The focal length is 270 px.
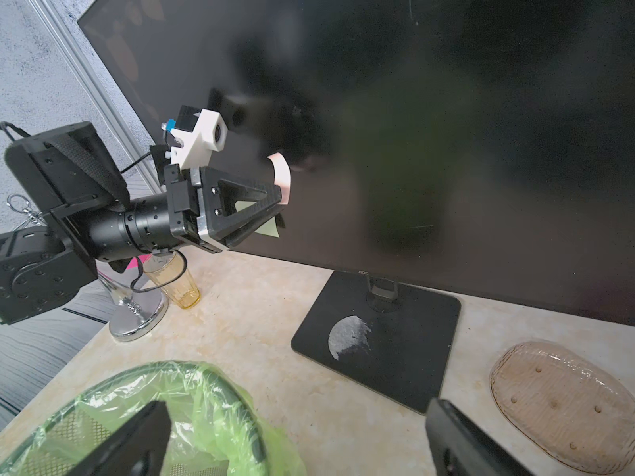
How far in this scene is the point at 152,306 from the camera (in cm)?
61.8

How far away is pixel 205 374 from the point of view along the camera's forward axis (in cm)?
20.4

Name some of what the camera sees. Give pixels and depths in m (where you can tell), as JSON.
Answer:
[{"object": "pale green note", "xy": [270, 229]}, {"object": "pink sticky note", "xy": [281, 175], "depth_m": 0.305}]

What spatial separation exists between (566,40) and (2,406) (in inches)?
39.69

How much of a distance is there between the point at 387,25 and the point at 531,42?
82 mm

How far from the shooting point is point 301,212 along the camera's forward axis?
1.113 feet

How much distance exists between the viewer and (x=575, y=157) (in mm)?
188

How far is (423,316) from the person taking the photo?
463 millimetres

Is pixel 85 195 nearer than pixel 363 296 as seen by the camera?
Yes

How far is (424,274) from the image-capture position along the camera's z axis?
315mm

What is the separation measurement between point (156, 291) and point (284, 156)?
0.553m

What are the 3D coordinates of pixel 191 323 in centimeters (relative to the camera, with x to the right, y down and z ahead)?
(-28.9, 18.3, 58.7)

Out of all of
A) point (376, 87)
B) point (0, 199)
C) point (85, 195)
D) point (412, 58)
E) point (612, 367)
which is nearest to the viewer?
point (412, 58)

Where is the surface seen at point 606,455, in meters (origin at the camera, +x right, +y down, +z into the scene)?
(0.324, 0.229, 0.314)

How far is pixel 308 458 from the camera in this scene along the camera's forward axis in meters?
0.368

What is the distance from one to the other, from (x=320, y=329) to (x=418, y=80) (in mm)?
400

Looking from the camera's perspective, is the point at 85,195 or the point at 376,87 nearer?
the point at 376,87

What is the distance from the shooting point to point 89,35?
0.987 feet
